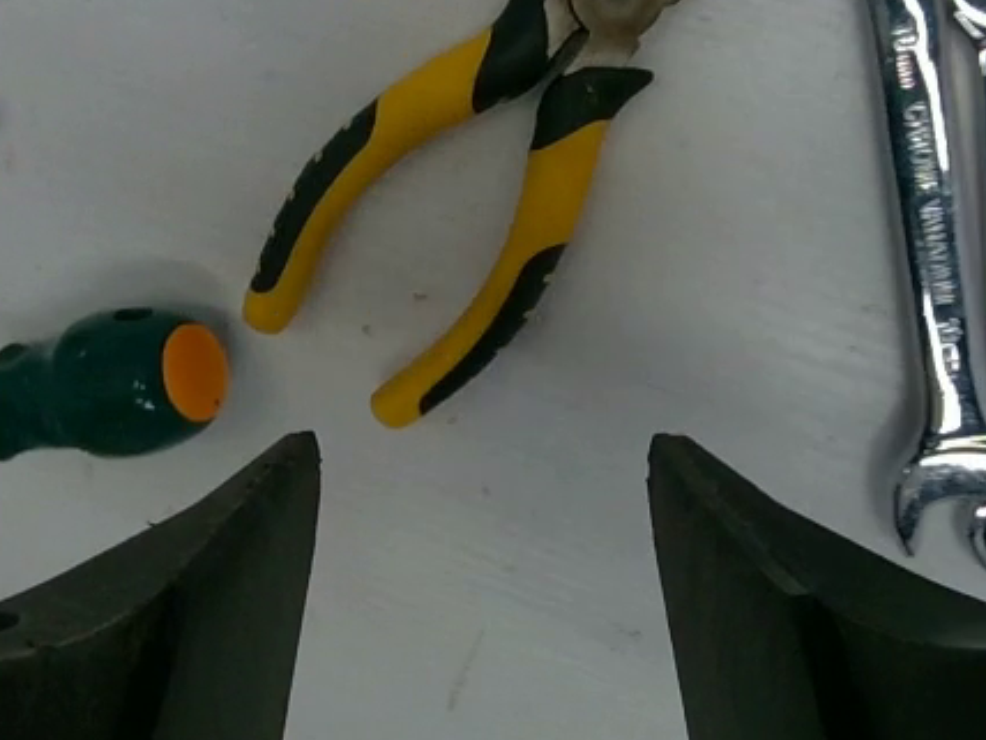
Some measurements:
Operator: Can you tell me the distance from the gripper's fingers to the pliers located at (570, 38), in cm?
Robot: 8.6
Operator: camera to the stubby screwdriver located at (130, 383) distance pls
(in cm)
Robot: 19.1
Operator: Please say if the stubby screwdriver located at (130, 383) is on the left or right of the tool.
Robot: left
